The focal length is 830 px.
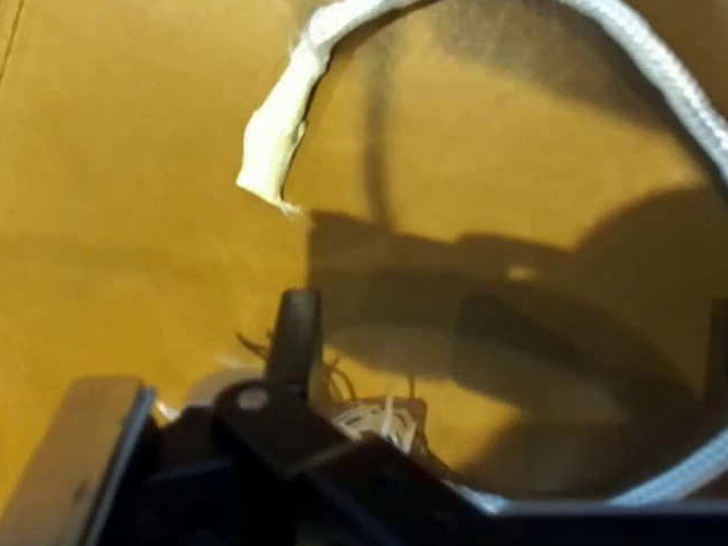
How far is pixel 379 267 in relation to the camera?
212 millimetres

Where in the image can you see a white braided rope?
(709, 128)

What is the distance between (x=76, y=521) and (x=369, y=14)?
0.461ft

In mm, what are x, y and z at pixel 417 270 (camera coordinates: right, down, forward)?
(14, -1, 210)

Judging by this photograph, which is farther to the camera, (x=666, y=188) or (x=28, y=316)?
(x=28, y=316)

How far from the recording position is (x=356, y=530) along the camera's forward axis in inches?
3.38

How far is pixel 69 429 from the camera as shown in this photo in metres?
0.11

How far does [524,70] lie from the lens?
193 millimetres

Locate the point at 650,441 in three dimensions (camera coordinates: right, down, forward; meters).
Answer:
(0.071, 0.042, 0.206)

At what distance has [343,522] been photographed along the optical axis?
8.8 centimetres

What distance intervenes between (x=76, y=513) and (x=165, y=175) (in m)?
0.14

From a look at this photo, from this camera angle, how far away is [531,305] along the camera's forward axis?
20.5 centimetres

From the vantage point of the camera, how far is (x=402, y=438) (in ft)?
0.72

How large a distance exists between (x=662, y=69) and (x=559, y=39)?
0.02 m

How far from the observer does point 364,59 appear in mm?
201

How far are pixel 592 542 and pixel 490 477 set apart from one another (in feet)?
0.43

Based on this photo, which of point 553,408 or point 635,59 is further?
point 553,408

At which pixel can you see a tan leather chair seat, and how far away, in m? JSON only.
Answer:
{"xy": [114, 88], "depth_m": 0.218}
